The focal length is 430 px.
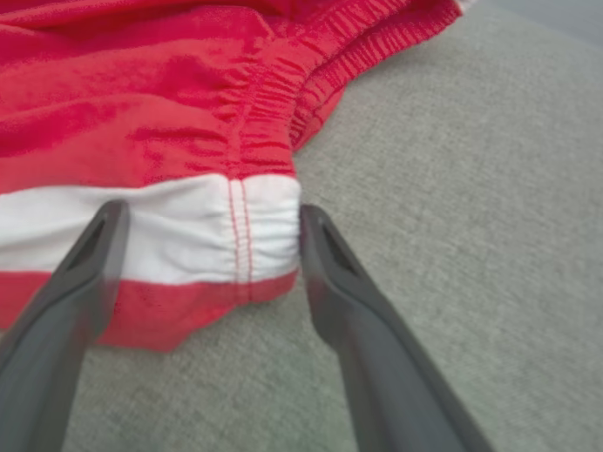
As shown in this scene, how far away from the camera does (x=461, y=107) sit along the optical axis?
18.6cm

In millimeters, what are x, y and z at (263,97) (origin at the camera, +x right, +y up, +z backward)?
(-12, 41, -132)

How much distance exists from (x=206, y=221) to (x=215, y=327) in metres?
0.03

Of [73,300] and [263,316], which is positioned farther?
[263,316]

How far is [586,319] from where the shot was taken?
142 millimetres

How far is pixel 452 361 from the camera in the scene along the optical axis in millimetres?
123

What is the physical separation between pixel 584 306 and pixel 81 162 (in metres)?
0.15

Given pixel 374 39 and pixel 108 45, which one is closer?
pixel 108 45

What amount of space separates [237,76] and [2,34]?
0.258ft

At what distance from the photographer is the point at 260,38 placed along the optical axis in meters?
0.15

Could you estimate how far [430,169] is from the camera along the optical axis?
159 millimetres

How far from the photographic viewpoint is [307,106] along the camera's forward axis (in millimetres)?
148

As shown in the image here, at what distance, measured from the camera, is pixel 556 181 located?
173mm

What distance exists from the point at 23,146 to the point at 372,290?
0.10m

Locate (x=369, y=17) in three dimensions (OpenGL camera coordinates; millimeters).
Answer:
(25, 79, -163)

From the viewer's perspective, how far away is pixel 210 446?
97 millimetres

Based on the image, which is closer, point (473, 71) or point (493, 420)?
point (493, 420)

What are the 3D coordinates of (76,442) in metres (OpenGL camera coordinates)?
(-0.049, -0.048, -0.090)

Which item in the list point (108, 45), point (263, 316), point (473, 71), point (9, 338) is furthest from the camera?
point (473, 71)

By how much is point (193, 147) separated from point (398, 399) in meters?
0.07

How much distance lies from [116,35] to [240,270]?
0.10 meters

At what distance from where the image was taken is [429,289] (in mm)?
133

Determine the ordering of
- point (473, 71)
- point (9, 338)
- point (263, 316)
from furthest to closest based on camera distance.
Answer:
point (473, 71) > point (263, 316) > point (9, 338)
